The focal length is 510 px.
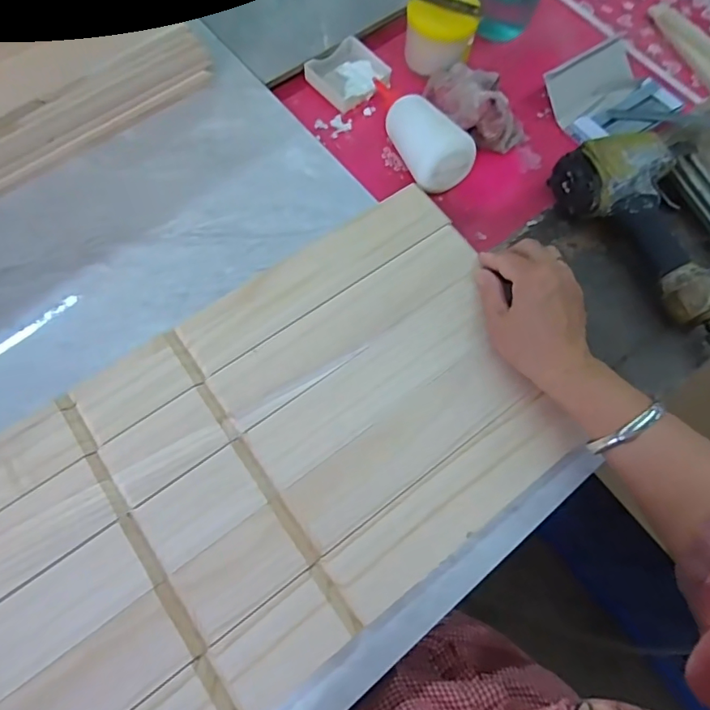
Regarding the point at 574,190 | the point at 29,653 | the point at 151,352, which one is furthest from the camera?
the point at 574,190

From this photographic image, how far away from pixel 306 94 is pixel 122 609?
0.533 metres

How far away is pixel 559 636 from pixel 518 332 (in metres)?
0.792

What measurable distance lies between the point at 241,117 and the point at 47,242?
232 millimetres

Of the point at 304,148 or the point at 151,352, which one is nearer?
the point at 151,352

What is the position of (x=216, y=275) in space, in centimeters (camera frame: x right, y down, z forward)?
(-12.9, -7.4, 47.1)

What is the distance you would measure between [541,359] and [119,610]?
1.201 feet

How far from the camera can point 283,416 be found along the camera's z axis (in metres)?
0.426

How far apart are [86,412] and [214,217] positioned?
0.706ft

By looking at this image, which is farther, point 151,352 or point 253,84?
point 253,84

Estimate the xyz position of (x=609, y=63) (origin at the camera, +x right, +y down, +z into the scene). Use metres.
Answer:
(0.294, -0.337, 0.585)

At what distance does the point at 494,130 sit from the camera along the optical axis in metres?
0.538

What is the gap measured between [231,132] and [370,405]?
325mm

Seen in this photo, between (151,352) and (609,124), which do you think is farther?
(609,124)

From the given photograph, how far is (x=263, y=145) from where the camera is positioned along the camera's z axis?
0.524 meters

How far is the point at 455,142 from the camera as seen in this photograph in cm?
48.8

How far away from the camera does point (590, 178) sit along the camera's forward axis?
1.539ft

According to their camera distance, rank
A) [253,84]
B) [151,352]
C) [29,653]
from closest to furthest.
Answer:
[29,653], [151,352], [253,84]

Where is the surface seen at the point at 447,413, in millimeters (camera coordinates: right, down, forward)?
(77, 49, 421)

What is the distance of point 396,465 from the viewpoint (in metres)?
0.413

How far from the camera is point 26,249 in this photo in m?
0.483

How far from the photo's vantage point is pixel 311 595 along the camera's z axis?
375 millimetres

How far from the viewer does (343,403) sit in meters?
0.431
